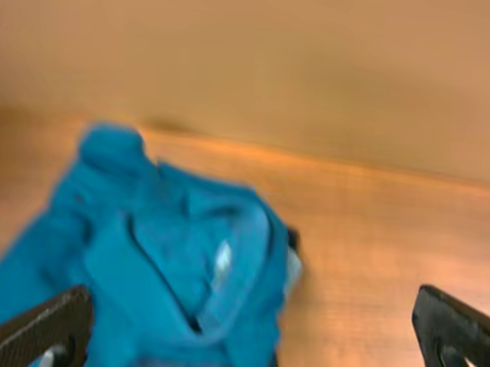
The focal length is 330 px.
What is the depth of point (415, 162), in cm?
53.3
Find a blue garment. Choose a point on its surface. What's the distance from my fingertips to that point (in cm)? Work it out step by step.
Where the fingertips would meet: at (252, 301), depth ~ 9.5 cm
Blue garment: at (158, 234), depth ~ 32.9 cm
Ahead = object depth - fingertip depth = 32.9 - 9.5 = 23.4 cm
Right of the fingertips ~ -9.6 cm
Down from the fingertips ~ 1.7 cm
Distance = sqrt(ahead**2 + right**2 + down**2) = sqrt(23.4**2 + (-9.6)**2 + 1.7**2) = 25.3 cm
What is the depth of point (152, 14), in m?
0.34
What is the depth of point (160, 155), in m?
0.53
